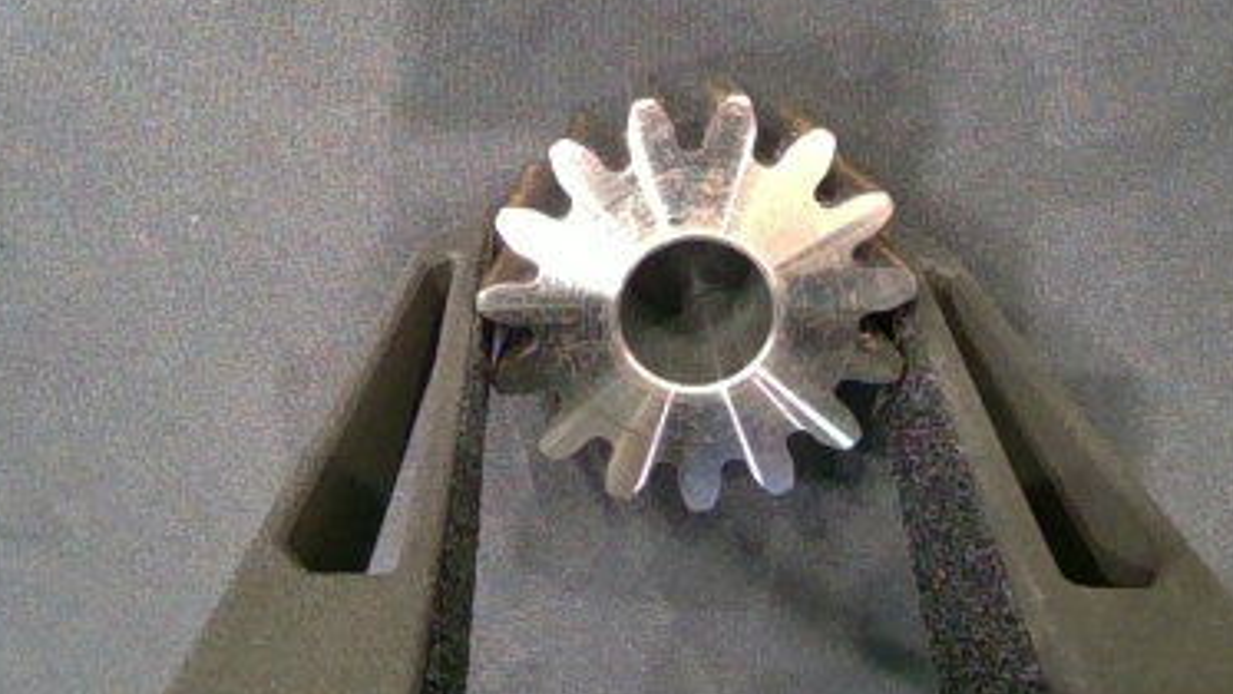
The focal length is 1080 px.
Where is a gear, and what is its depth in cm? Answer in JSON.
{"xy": [709, 279], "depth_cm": 10.9}
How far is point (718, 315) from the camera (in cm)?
11.0
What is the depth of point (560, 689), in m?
0.15
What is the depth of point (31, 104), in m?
0.13
